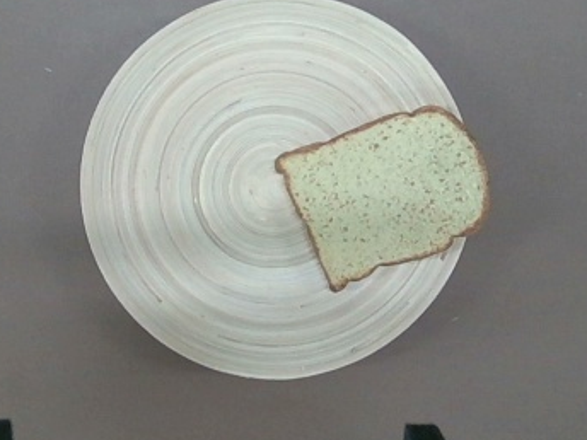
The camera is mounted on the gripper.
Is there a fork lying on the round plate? No, there is no fork on the plate.
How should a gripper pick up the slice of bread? Grip it gently by its crust so that the soft slice isn't squashed or torn.
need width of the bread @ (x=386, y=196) Approx. 14.1 centimetres
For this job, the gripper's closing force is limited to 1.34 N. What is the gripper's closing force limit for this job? 1.34 N
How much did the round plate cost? The photo doesn't show its price, so I can't tell.
